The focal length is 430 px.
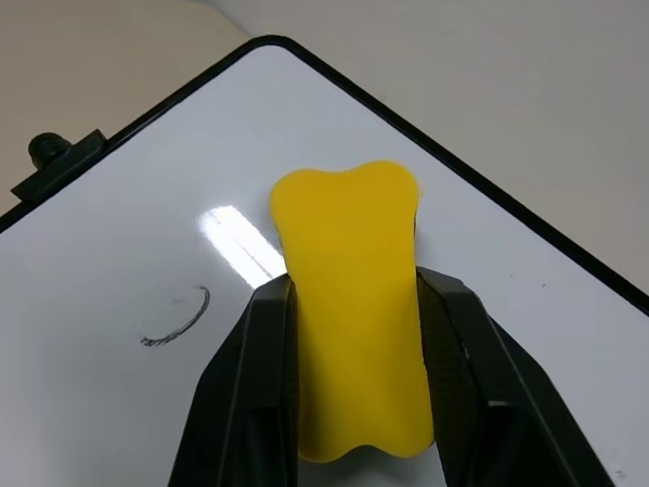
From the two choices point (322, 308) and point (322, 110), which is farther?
point (322, 110)

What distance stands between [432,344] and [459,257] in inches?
1.59

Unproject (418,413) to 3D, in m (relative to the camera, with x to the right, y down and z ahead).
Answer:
(0.019, 0.035, 0.087)

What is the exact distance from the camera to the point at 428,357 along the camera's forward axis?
87 mm

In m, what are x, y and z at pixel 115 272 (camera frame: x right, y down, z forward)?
(-0.060, 0.008, 0.121)

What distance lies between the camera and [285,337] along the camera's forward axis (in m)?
0.07

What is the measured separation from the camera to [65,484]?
10.0cm

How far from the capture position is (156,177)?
133 mm

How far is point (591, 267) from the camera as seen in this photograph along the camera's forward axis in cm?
11.5

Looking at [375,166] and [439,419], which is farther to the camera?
[375,166]

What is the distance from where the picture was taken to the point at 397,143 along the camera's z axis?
0.438 ft

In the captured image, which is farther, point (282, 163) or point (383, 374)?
point (282, 163)

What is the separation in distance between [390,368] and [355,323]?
0.01 metres

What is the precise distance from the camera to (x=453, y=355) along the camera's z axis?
7.3cm

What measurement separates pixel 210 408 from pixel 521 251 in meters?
0.09

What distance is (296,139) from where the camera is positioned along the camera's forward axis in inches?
5.38

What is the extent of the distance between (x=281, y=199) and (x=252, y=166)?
0.03m

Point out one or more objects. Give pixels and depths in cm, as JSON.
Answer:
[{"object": "drawings", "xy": [196, 318], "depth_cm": 11.6}]
